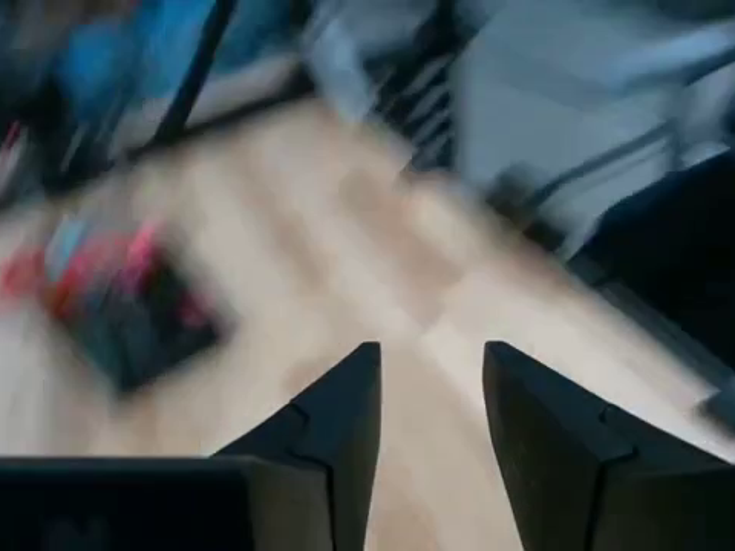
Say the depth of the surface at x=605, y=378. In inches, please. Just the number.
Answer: 12.4
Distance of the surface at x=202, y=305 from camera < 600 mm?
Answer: yes
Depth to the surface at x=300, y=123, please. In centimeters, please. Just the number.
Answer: 64.4
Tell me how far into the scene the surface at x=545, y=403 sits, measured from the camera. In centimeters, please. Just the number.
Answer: 7.3
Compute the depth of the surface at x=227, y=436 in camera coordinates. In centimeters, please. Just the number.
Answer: 33.7
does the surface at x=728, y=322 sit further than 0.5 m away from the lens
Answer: no
